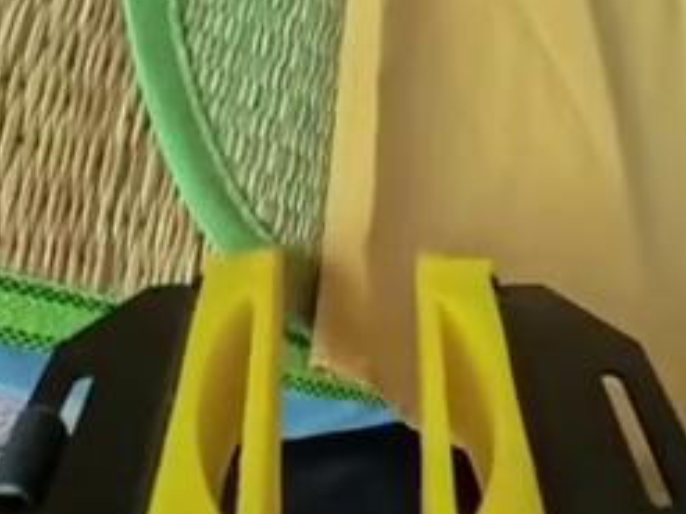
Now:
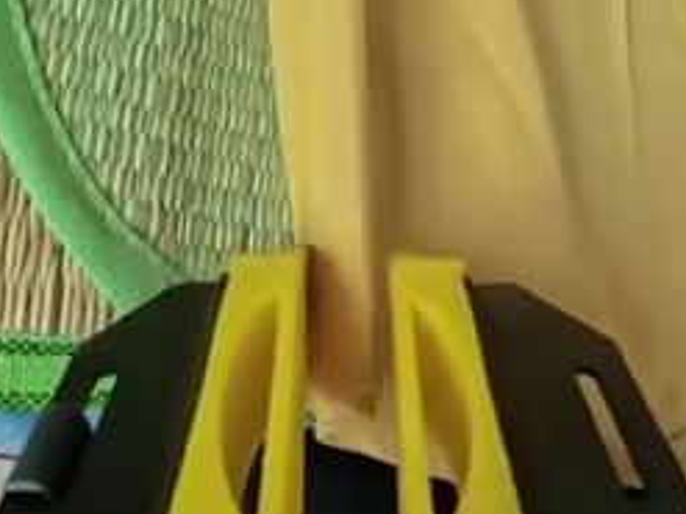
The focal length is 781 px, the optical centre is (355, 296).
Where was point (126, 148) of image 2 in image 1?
[261, 154]
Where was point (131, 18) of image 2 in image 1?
[271, 42]
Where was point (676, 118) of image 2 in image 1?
out of view
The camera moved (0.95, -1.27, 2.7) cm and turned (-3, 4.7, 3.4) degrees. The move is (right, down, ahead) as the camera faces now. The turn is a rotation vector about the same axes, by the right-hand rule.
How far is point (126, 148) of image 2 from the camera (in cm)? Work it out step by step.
Match in image 1: (261, 154)
Lens distortion: too large to triangulate
Estimated depth ≈ 17.6 cm
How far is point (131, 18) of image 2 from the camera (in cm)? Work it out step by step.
Match in image 1: (271, 42)
Lens distortion: too large to triangulate
Estimated depth ≈ 17.6 cm
